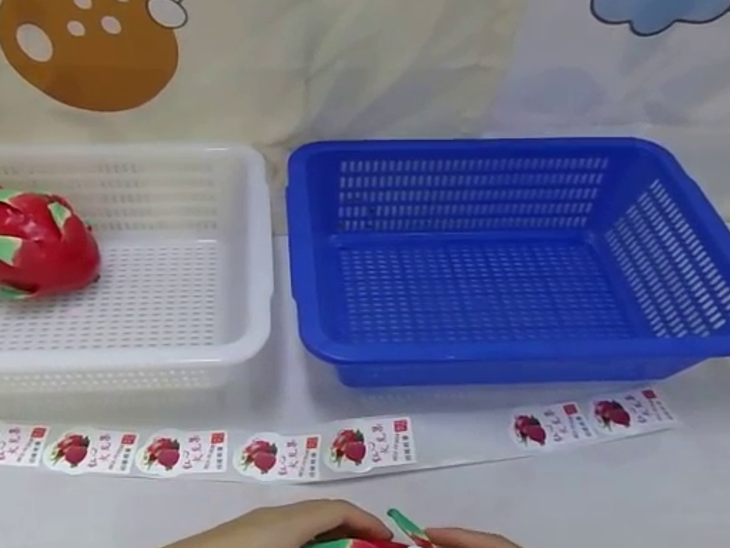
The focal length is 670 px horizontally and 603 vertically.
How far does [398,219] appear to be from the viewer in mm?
669

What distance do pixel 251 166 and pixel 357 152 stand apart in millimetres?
102

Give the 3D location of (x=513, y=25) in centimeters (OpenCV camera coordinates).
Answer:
(11.4, -21.5, 55.8)

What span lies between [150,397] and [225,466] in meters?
0.088

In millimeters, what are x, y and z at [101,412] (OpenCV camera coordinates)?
(-209, 121, 500)

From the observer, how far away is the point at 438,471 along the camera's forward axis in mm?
505

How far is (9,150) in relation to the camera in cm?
57.7

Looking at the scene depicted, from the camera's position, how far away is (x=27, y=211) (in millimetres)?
524

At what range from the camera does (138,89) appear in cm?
53.9

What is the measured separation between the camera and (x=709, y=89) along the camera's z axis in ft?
2.068

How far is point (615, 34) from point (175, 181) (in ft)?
1.290

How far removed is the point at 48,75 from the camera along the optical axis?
1.720 ft

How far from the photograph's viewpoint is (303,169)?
585 mm

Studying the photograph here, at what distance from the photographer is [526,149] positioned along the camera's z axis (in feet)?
2.149

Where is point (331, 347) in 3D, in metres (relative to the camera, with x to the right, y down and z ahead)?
(-0.029, 0.070, 0.564)
